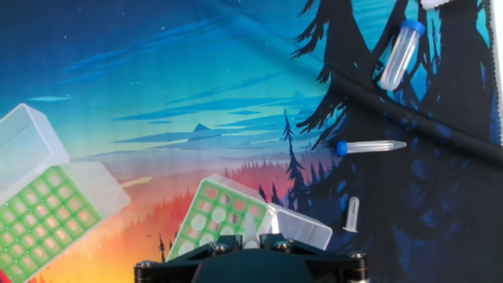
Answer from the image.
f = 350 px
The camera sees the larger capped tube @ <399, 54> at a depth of 0.540 meters.
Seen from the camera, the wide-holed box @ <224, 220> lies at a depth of 0.413 meters.
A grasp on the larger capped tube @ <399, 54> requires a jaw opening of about 0.030 meters.
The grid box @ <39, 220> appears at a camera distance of 0.411 meters.
